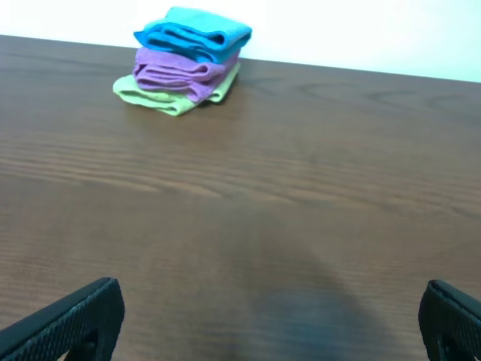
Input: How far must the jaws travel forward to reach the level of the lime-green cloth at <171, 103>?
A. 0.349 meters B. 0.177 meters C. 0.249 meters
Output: A
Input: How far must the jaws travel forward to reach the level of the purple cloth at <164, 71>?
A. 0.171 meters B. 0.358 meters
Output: B
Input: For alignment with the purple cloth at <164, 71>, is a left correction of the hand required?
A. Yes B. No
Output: A
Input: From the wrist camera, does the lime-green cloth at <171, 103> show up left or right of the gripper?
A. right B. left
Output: B
